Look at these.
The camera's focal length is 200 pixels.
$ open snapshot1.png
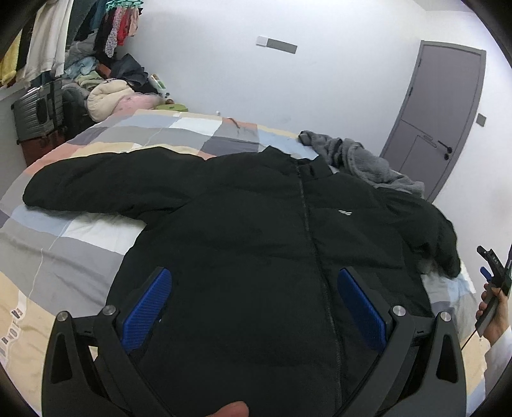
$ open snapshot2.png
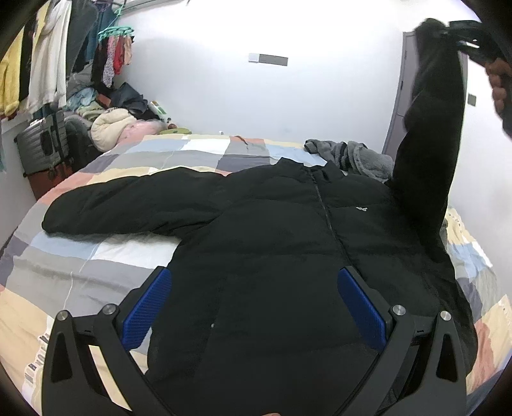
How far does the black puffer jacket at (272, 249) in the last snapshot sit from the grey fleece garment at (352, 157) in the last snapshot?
Around 22.2 inches.

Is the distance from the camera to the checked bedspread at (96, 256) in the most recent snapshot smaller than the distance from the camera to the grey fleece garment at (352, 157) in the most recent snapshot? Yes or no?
Yes.

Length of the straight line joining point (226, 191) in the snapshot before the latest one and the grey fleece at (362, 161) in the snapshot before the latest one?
Around 20.8 inches.

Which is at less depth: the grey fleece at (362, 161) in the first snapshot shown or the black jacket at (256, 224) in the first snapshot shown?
The black jacket.

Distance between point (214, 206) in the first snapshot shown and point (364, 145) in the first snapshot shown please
Around 78.4 inches.

